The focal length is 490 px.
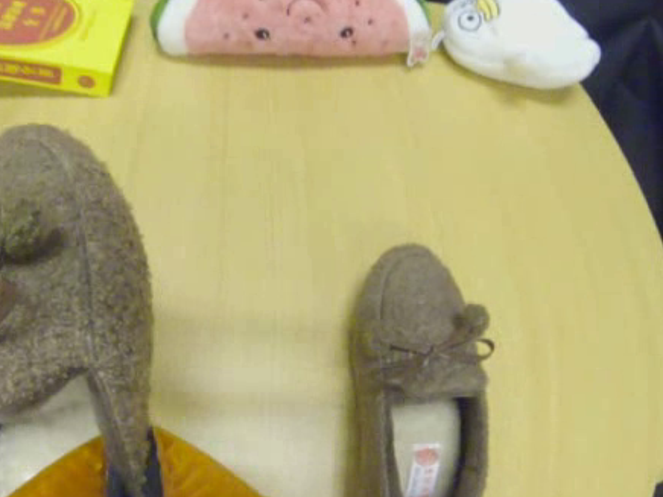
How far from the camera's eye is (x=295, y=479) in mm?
284

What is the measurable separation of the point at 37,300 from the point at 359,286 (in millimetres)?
276

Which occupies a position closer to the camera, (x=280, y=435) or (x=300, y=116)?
(x=280, y=435)

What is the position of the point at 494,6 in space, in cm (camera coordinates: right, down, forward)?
(22.7, -31.0, 49.7)

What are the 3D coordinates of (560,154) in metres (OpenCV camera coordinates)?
(0.292, -0.118, 0.541)

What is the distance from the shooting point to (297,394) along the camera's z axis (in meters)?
0.317

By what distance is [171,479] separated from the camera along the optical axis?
107 mm

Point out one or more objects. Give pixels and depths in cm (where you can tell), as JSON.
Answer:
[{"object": "white plush", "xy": [517, 37], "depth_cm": 49.5}, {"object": "yellow book", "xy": [8, 32], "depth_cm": 37.8}, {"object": "wooden table", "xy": [274, 180], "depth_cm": 42.1}, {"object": "brown fuzzy slipper", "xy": [53, 272]}]

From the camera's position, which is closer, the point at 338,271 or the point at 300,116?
the point at 338,271

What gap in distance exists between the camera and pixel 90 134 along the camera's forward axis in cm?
41.0

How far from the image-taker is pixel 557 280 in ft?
1.408

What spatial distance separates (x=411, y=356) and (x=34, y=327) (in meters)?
0.216

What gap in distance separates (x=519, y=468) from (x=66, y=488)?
0.336 meters

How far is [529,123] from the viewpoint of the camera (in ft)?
1.831

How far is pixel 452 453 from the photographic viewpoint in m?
0.270

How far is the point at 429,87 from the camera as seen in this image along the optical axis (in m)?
0.552

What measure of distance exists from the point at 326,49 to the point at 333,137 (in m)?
0.127
